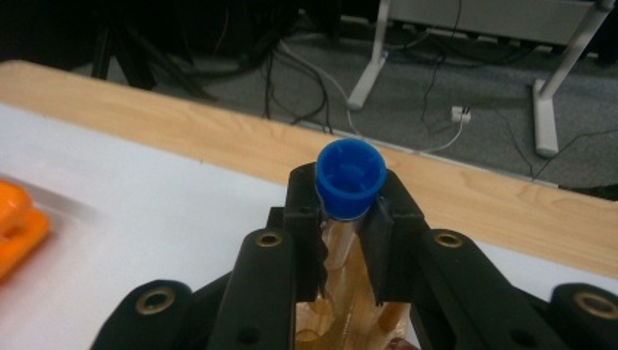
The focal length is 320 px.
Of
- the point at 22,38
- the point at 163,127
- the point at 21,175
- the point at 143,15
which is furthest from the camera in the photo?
the point at 143,15

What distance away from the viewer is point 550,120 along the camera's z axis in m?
1.29

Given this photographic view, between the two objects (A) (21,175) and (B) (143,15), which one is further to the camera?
(B) (143,15)

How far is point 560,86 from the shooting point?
1501 mm

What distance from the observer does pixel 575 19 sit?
1.18m

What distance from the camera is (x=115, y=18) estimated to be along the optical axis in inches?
48.61

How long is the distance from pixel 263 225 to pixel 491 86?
1.61 metres

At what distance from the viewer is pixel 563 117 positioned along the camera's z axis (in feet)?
4.46

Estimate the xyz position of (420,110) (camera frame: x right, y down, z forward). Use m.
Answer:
(0.489, -0.280, 1.381)

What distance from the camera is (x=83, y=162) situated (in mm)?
296

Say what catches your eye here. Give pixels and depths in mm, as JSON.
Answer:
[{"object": "blue-capped tube", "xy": [350, 178], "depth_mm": 73}]

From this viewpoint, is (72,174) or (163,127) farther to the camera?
(163,127)

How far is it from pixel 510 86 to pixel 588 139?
0.39m

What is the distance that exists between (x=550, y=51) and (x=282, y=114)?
151.7 centimetres

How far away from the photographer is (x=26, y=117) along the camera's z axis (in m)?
0.34

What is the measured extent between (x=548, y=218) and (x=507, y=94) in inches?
56.61

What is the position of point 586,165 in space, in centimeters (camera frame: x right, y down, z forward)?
(104.6, -3.3, 118.2)

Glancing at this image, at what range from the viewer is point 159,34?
1327 millimetres
